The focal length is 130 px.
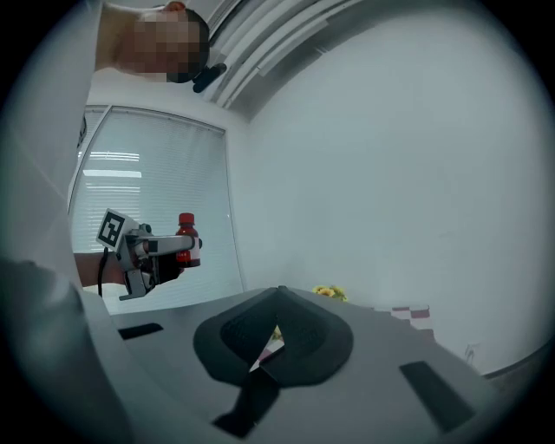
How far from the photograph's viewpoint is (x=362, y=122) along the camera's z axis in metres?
0.534

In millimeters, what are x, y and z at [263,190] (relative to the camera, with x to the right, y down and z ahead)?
(-127, -254, 1064)

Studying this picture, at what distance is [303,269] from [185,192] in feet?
3.035

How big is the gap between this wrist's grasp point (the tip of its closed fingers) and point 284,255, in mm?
839

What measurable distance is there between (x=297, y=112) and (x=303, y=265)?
3.626ft

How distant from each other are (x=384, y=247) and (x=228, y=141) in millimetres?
1357

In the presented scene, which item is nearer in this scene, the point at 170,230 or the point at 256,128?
the point at 170,230

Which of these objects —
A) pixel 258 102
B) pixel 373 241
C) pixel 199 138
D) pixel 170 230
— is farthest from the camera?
pixel 258 102

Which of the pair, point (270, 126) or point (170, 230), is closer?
point (170, 230)

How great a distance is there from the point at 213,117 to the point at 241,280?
1.436 m

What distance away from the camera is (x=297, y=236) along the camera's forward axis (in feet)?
2.756

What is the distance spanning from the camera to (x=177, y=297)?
22.95 inches

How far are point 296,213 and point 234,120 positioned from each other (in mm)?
1158

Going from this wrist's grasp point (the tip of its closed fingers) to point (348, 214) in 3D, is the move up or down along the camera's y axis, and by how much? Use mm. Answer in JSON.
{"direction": "up", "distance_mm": 86}

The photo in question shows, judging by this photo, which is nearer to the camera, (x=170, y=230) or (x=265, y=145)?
(x=170, y=230)

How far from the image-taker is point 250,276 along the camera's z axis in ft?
2.969

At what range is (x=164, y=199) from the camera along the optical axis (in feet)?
2.138

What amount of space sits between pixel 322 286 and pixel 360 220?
0.441 m

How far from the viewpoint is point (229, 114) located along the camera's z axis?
3.558 ft

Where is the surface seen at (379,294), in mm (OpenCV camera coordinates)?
(497, 362, 502)

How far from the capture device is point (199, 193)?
2.660 ft

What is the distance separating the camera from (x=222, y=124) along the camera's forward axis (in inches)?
40.06

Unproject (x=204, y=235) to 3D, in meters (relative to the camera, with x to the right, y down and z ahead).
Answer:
(-0.478, 0.093, 0.776)

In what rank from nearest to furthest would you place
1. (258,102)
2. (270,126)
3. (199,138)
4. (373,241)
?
1. (373,241)
2. (199,138)
3. (270,126)
4. (258,102)

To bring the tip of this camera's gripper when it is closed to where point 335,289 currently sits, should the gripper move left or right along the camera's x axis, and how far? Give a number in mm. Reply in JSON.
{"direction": "right", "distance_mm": 302}

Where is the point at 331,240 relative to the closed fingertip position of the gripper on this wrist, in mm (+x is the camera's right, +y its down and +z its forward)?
(300, 55, 582)

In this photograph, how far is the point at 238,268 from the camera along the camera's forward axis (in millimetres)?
877
